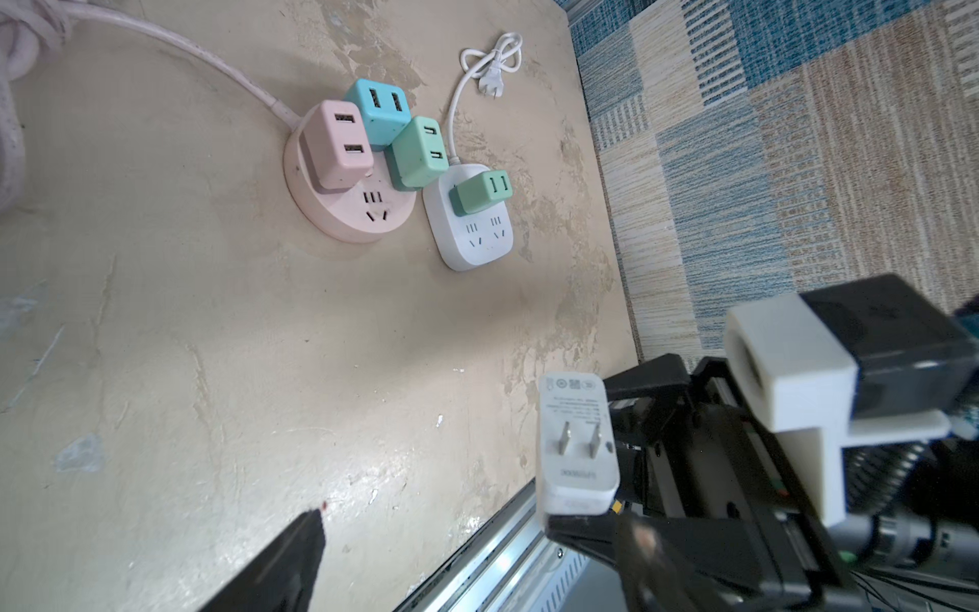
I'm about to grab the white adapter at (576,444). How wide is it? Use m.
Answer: I'd put it at 0.033 m.
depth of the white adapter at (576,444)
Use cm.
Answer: The white adapter at (576,444) sits about 14.9 cm away.
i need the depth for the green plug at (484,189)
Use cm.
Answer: The green plug at (484,189) sits about 30.3 cm away.
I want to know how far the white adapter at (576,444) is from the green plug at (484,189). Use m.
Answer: About 0.217 m apart.
